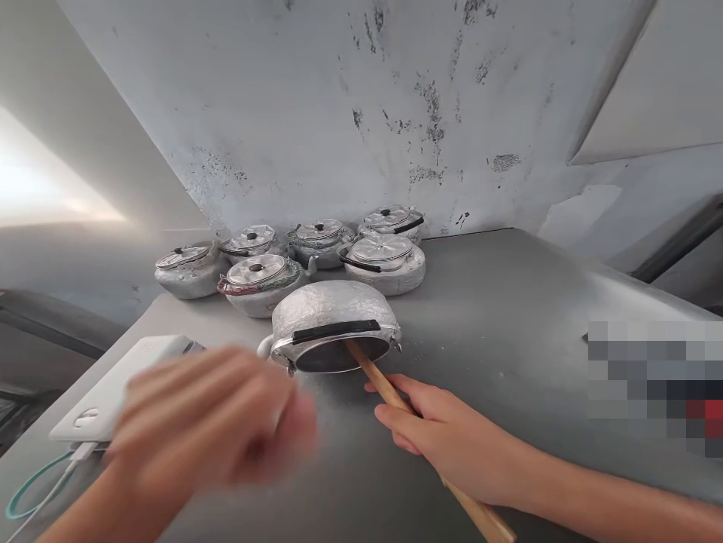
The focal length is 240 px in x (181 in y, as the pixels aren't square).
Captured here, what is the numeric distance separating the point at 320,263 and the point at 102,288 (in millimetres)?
808

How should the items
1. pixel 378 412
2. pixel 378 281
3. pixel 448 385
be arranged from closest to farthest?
1. pixel 378 412
2. pixel 448 385
3. pixel 378 281

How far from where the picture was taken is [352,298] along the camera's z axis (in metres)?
0.25

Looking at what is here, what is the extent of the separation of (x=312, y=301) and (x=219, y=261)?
36.7 cm

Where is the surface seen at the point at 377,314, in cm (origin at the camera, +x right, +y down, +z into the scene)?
(1.7, 6.0, 25.2)

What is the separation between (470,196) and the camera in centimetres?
58.6

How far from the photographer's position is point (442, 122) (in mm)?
450

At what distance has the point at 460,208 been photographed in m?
0.61

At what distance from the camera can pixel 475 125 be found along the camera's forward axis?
458mm

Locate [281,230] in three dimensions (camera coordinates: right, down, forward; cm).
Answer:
(-20.6, -13.8, 60.3)

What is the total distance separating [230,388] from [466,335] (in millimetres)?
316

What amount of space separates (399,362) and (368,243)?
24.8 cm

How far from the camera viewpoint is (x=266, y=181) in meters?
0.50

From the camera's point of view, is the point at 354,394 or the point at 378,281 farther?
the point at 378,281

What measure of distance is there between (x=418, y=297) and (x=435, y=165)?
0.38 metres

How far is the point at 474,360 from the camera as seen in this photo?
31.0 centimetres

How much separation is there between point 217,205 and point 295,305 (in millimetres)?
455

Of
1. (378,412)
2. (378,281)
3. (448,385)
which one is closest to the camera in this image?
(378,412)

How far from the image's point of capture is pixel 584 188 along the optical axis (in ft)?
1.96

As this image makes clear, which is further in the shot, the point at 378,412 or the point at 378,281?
the point at 378,281

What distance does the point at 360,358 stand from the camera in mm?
282

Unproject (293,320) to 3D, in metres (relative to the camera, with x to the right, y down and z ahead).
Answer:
(-0.070, 0.067, 0.241)
